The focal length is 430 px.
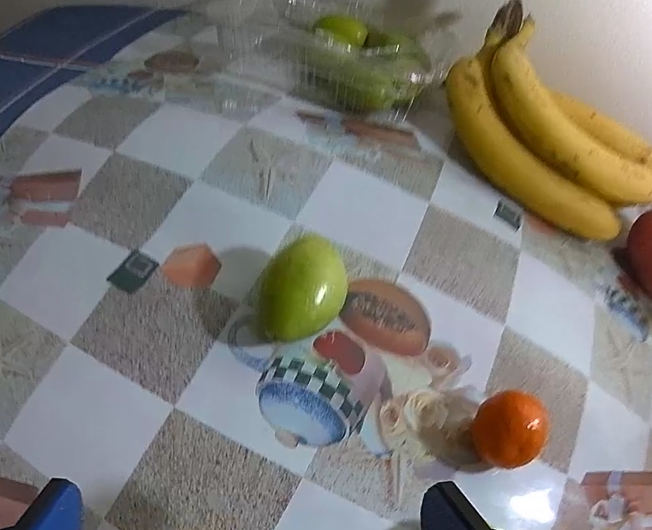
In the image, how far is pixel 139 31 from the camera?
39.5cm

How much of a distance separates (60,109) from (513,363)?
368mm

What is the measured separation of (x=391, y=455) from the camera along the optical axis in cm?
18.3

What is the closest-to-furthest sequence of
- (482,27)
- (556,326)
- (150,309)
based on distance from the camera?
(150,309) < (556,326) < (482,27)

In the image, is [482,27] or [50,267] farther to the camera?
[482,27]

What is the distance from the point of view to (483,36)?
354mm

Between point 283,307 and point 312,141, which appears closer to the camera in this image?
point 283,307

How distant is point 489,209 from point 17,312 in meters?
0.301

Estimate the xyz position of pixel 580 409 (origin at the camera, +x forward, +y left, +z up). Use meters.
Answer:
(0.212, -0.153, -0.073)

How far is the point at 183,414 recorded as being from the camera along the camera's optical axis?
0.583 ft

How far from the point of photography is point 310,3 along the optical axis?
0.376m

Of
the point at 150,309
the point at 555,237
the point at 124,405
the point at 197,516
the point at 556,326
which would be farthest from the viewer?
the point at 555,237

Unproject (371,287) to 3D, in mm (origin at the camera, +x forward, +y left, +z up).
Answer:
(233, -25, -12)

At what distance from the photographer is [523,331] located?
23.3cm

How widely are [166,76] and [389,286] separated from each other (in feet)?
0.859

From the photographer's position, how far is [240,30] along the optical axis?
314 mm

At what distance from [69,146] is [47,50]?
22.8cm

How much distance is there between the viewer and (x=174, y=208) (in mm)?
244

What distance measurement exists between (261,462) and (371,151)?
215 mm

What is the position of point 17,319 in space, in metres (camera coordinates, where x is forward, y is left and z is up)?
(0.189, 0.165, -0.023)

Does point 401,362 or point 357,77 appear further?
point 357,77

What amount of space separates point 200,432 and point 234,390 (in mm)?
25

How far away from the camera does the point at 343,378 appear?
201 mm
